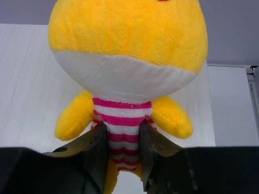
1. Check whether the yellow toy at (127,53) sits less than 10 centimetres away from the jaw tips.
yes
